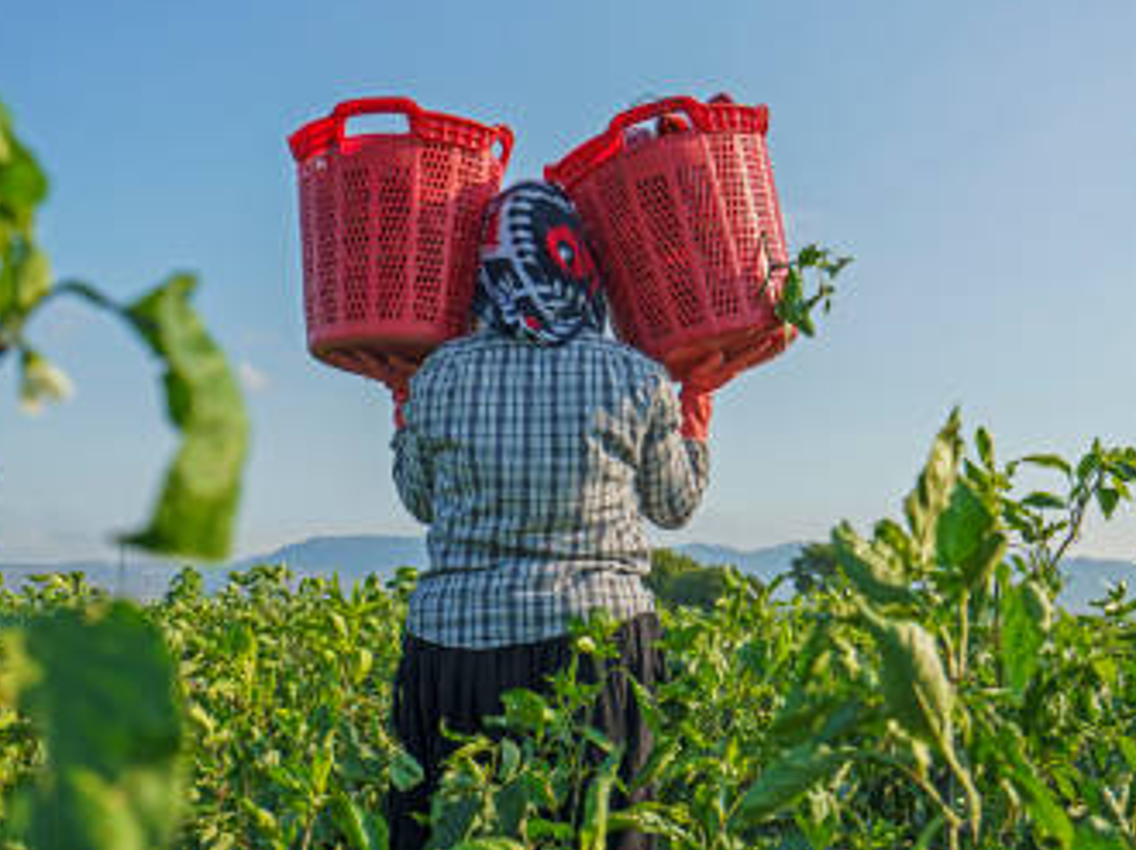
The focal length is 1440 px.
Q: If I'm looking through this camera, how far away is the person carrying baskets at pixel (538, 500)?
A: 2.03 meters
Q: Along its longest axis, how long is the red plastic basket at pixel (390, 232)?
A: 0.43 meters
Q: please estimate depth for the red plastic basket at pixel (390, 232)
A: 2.23 meters
